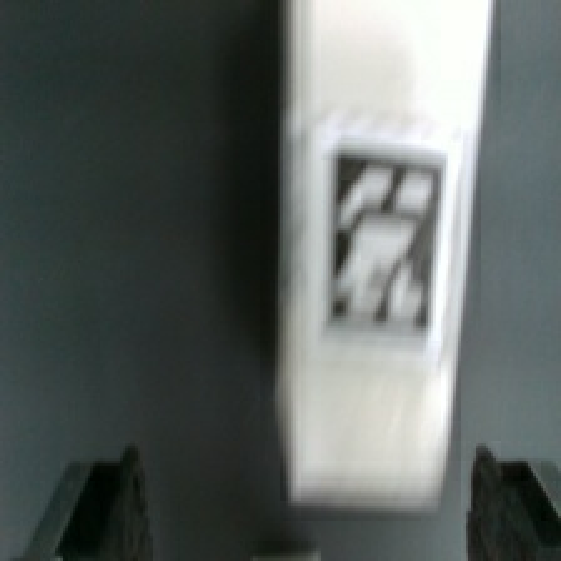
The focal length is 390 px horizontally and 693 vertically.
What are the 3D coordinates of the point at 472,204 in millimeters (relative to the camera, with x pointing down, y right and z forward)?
(-11, 50, 106)

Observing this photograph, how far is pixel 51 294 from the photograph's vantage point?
10.1 cm

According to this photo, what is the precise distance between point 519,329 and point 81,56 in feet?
0.399

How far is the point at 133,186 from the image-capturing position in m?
0.098

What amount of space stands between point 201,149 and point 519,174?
83 mm

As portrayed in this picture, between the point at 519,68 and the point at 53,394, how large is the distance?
0.427 feet

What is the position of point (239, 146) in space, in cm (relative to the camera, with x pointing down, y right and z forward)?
(-1.8, -1.1, 9.9)

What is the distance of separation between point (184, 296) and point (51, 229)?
0.033 metres

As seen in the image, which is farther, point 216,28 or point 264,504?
point 264,504

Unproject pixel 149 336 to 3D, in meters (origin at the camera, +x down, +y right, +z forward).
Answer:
(0.009, -0.036, 0.105)

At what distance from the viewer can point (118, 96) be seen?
0.094 meters

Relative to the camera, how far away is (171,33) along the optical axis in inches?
3.67

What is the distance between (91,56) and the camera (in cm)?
9.2

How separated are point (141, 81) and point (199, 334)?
0.126 feet

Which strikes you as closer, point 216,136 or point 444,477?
point 216,136

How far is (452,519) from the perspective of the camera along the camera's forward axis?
0.399ft

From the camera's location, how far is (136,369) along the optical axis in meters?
0.106

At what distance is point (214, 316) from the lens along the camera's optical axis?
0.346 feet

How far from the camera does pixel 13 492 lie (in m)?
0.109

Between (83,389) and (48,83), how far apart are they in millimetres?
44
